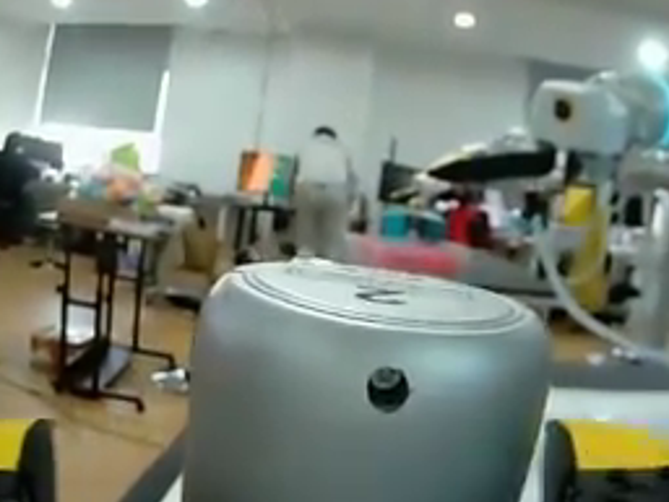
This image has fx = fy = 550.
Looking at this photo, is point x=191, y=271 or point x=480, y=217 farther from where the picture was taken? point x=480, y=217
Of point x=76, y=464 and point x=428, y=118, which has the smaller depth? point x=76, y=464
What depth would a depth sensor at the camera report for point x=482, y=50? 466 centimeters
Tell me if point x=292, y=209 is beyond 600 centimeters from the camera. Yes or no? no
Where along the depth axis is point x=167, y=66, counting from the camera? 473 centimeters
